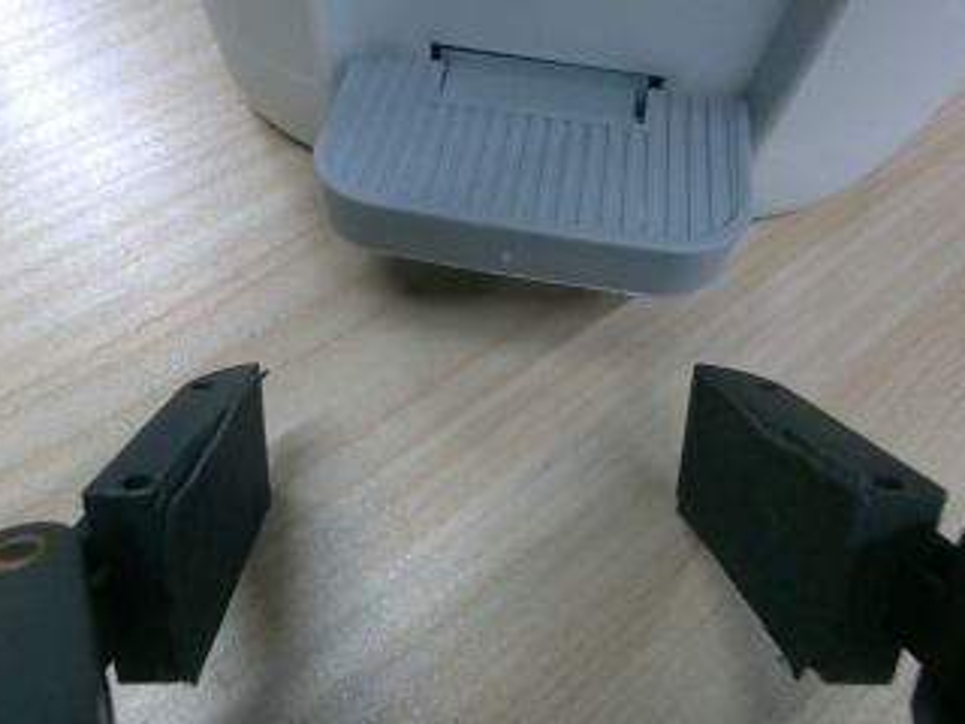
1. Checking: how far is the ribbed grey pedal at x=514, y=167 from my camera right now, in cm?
10.4 centimeters
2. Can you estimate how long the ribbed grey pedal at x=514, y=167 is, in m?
0.069 meters
